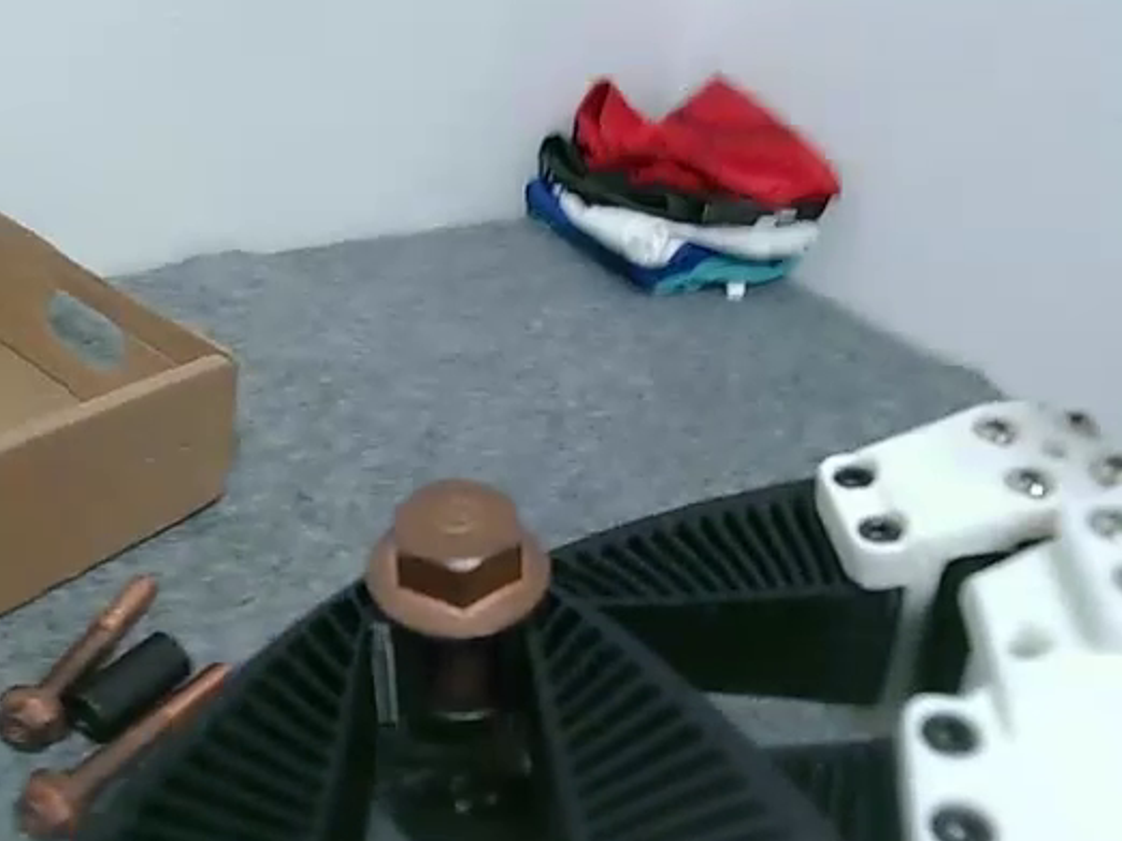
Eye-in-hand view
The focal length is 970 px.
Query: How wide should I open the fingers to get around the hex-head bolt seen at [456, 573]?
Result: around 19 millimetres
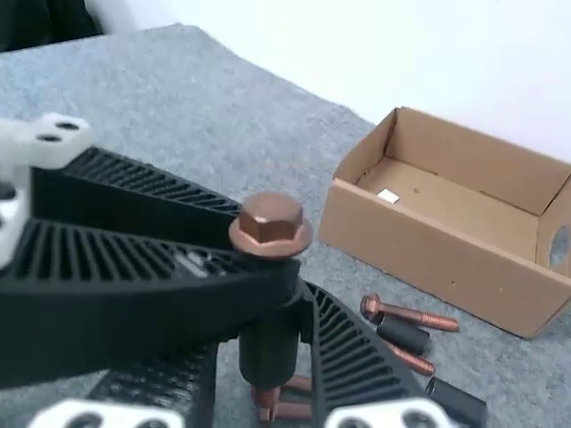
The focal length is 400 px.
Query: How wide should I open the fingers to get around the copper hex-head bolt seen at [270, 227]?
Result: around 22 millimetres
